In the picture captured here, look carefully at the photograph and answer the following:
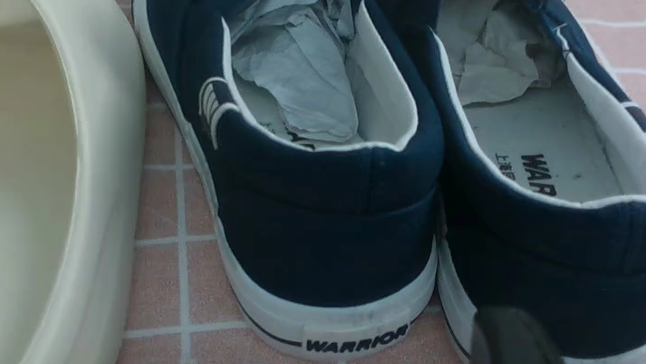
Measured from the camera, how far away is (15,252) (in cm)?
28.4

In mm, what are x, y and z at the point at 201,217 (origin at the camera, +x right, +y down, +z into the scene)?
(-47, 14, 314)

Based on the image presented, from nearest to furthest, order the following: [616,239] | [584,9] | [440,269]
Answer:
[616,239]
[440,269]
[584,9]

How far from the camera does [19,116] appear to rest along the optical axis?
0.319 metres

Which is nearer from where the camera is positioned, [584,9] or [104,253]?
[104,253]

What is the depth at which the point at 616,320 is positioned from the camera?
0.226 meters

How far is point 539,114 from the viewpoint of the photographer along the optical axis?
28.6cm

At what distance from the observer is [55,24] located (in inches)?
9.73

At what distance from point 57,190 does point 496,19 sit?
6.85 inches

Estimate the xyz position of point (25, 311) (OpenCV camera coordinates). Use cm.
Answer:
(-9.9, 4.3, 26.9)

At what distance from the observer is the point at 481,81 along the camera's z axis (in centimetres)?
30.2

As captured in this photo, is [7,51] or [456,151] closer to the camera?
[456,151]

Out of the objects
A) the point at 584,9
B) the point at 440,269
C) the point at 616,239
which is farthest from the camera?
the point at 584,9

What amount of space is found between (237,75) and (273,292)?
9.1cm

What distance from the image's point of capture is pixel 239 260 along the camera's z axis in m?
0.251

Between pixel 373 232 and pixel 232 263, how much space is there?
0.174 feet

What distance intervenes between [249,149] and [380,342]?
8.1 centimetres

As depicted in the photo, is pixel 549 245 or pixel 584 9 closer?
pixel 549 245

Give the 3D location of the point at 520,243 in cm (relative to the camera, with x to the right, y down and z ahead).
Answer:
(5.3, 1.6, 22.4)

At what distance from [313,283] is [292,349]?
33 mm

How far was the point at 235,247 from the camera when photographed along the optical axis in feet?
0.820

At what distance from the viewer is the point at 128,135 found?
0.926 ft

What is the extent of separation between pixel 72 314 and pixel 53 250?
0.223 ft
